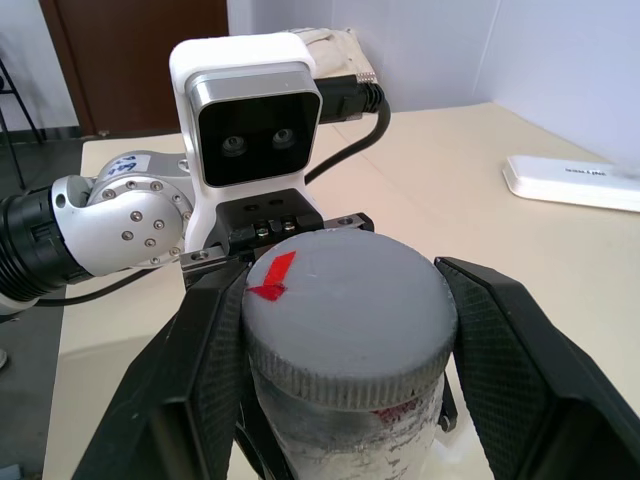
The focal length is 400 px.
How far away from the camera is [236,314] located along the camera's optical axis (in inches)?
3.22

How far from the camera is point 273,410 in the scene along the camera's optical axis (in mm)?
84

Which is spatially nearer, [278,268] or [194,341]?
[194,341]

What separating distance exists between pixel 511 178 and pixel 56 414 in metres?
0.60

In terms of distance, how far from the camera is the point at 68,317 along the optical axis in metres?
0.34

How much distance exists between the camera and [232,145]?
0.454ft

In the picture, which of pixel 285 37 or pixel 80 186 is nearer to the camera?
pixel 285 37

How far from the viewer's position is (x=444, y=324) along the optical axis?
0.08 m

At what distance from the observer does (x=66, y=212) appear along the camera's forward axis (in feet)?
0.65

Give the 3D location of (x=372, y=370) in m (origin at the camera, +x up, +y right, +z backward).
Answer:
(-0.024, 0.011, -0.072)

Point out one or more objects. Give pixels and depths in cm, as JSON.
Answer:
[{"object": "lid", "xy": [345, 301], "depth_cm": 8.5}]

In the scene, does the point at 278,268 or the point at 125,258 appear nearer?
the point at 278,268

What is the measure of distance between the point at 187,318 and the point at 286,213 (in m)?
0.09

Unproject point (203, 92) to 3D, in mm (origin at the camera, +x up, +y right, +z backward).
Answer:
(44, -33, -119)

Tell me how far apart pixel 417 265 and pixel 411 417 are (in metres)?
0.03

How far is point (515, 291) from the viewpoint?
0.07 m

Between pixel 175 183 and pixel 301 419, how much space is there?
6.35 inches

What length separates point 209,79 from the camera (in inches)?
4.79
